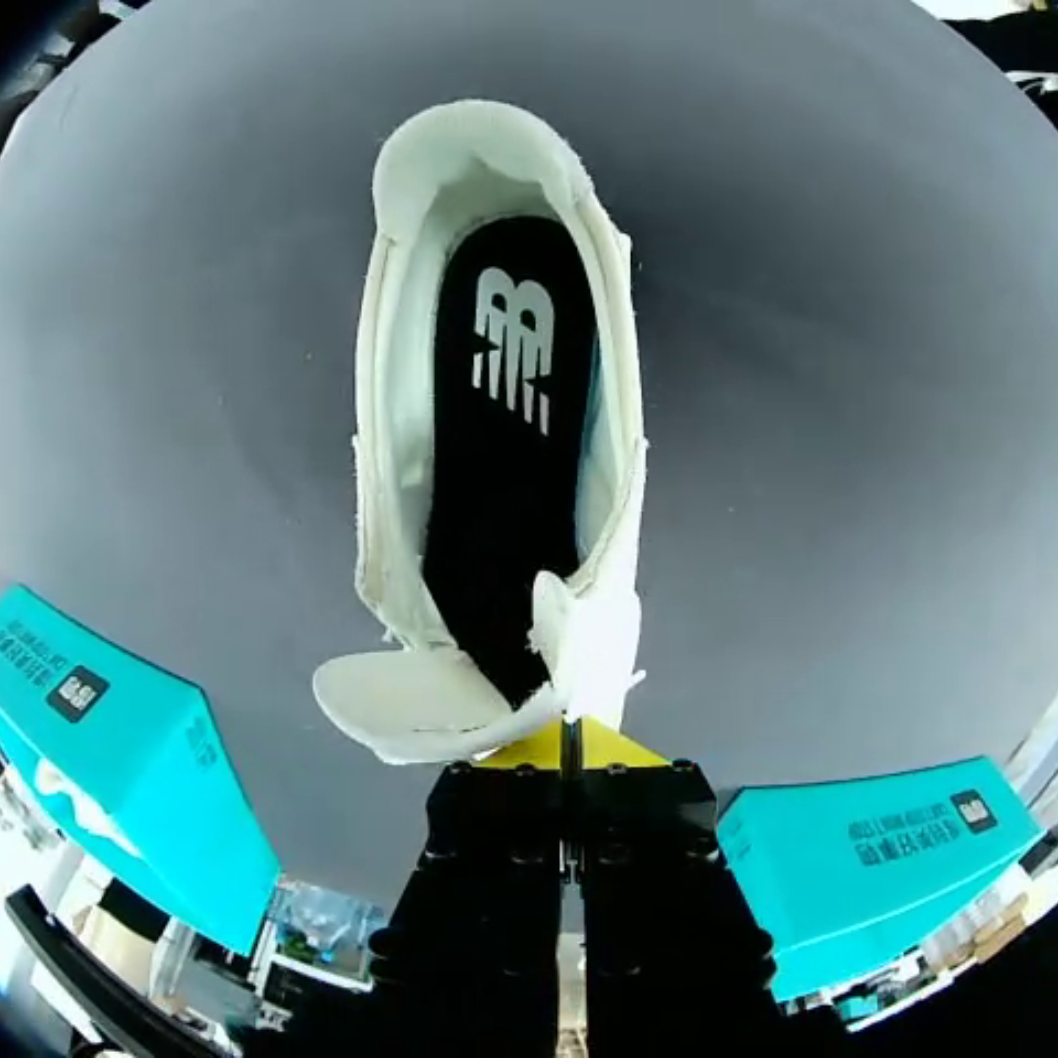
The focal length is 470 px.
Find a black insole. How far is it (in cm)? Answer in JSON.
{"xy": [516, 325], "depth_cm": 14.9}
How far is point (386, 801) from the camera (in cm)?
30.1
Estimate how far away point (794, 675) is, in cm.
26.2
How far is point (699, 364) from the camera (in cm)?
19.4
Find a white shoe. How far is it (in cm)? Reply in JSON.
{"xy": [501, 439], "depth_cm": 16.7}
